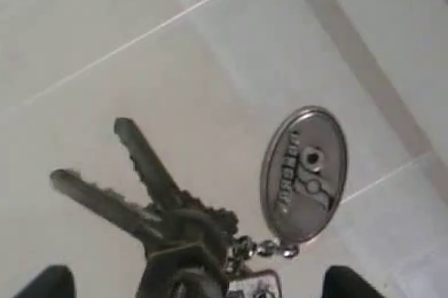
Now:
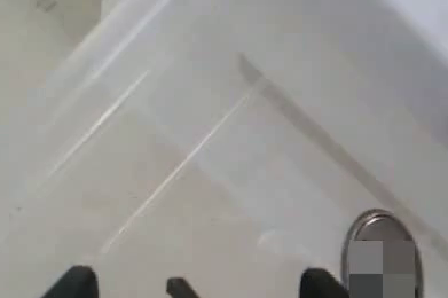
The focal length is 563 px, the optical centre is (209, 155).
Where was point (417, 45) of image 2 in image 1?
out of view
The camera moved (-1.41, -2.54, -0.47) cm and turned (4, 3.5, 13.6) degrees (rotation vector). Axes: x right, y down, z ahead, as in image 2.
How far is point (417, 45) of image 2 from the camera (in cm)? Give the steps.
In image 1: out of view, so can't triangulate
Depth ≈ 9.3 cm
